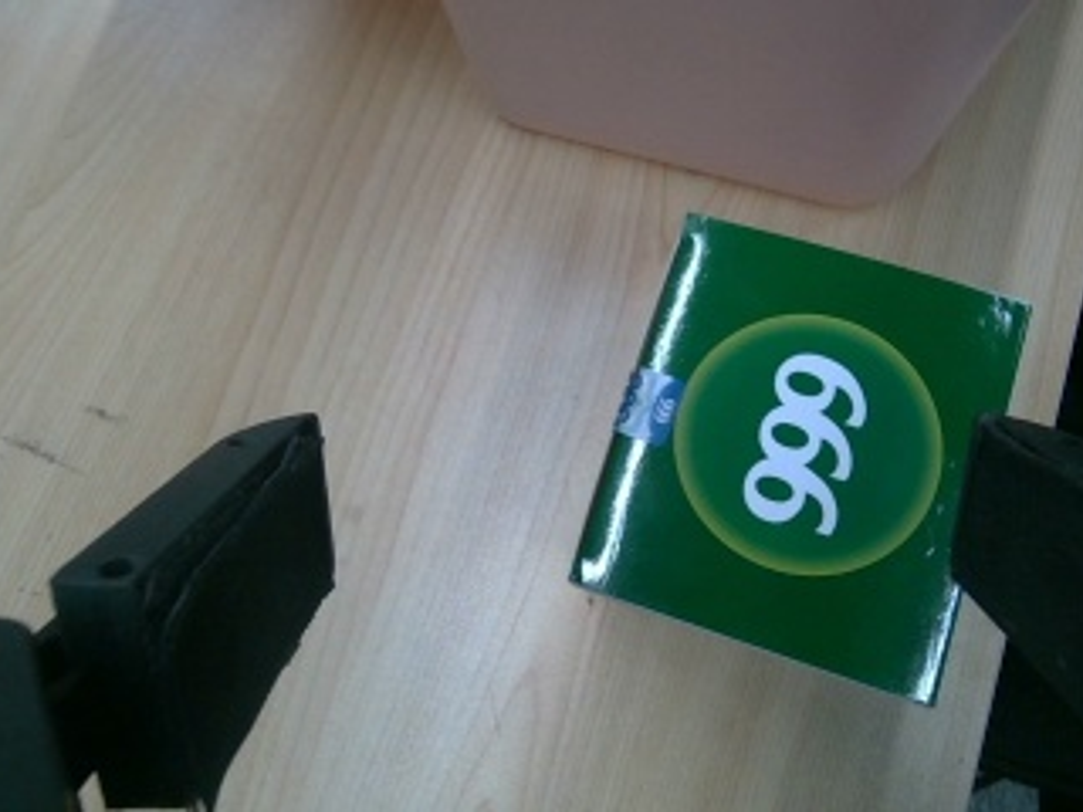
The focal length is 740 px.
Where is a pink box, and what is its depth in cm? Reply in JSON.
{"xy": [746, 86], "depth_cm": 19.3}
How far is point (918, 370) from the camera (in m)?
0.15
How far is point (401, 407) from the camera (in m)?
0.24
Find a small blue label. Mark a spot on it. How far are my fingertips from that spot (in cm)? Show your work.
Where the fingertips would meet: pixel (628, 455), depth: about 11.4 cm
Small blue label: pixel (651, 407), depth: about 15.5 cm
Forward = object depth - fingertip depth = 15.5 - 11.4 = 4.1 cm
Right of the fingertips: about 0.8 cm
Down from the fingertips: about -0.7 cm
Distance = sqrt(forward^2 + right^2 + down^2) = sqrt(4.1^2 + 0.8^2 + (-0.7)^2) = 4.2 cm
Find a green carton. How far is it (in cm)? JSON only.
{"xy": [807, 458], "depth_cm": 14.9}
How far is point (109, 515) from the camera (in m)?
0.24
